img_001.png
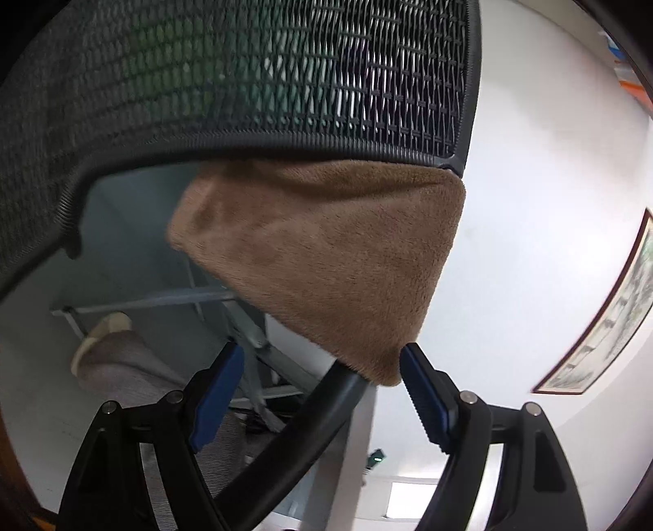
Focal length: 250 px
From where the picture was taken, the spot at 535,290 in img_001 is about 673 mm away.
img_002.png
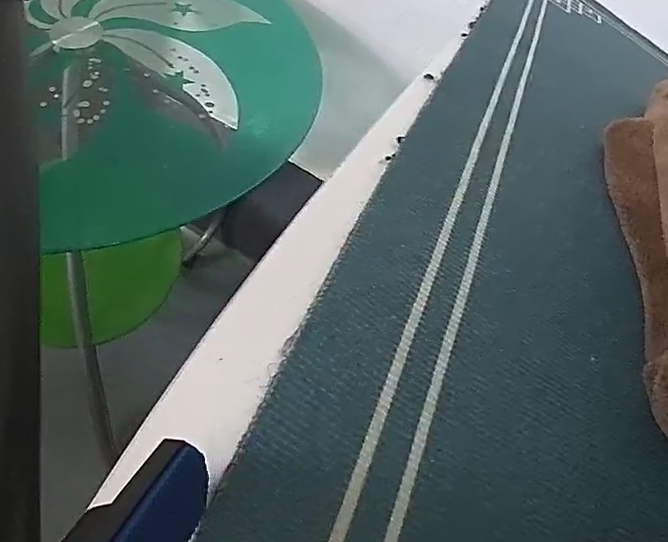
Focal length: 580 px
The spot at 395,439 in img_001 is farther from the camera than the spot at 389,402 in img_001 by 232 mm.
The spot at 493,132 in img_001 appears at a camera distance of 494 mm.
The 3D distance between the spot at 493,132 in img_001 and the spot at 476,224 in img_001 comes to 290 mm.
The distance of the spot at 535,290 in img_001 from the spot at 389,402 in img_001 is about 933 mm.
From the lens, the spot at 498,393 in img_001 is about 956 mm away.
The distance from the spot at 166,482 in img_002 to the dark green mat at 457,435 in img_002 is 70 mm.
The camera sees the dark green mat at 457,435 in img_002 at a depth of 133 mm.
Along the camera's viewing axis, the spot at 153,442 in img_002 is 113 mm out.
